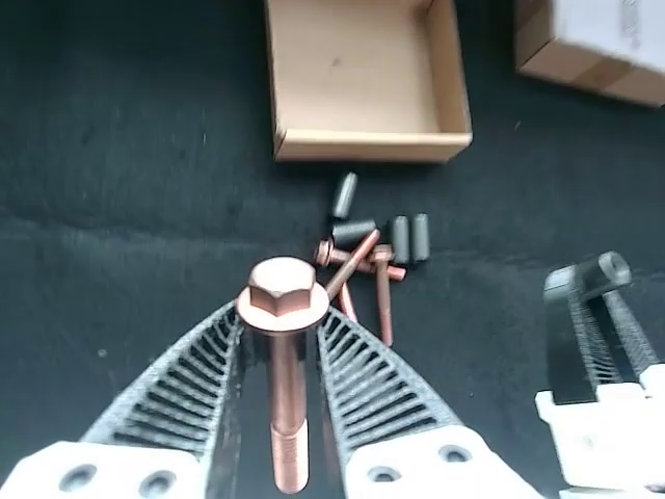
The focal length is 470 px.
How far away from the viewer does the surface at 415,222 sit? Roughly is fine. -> 392 mm.
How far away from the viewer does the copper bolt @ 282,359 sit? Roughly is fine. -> 116 mm.
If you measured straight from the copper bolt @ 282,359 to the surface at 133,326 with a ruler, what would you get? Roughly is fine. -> 226 mm.
